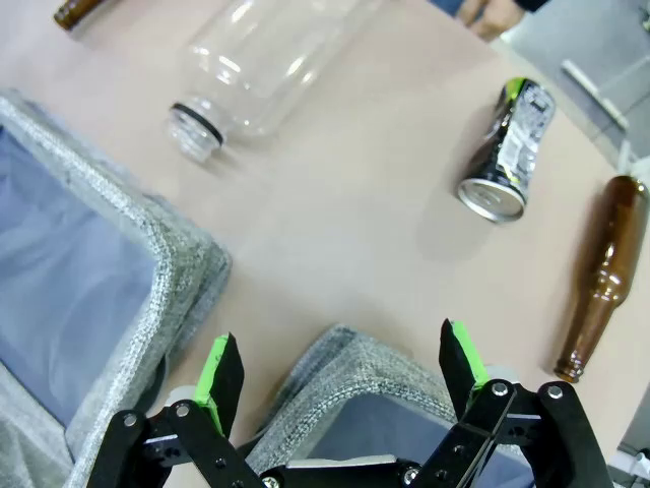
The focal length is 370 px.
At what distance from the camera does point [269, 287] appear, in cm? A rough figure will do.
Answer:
23 cm.
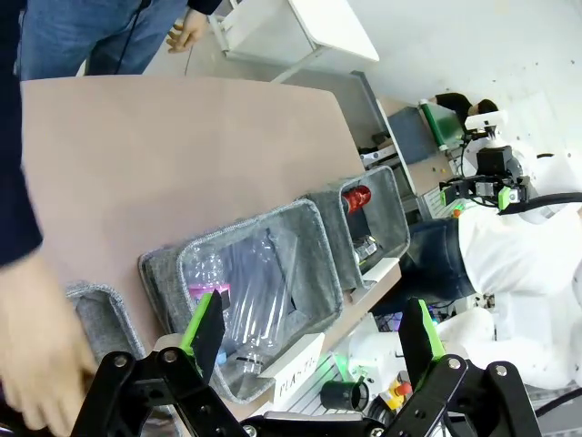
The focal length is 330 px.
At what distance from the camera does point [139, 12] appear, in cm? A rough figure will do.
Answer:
43 cm.
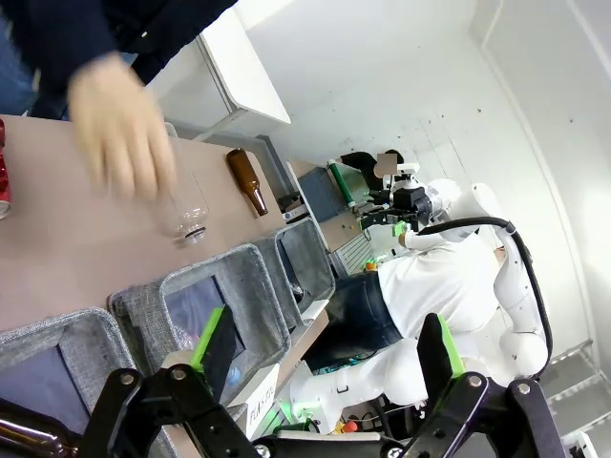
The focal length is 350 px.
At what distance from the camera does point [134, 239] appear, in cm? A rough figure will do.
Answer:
52 cm.
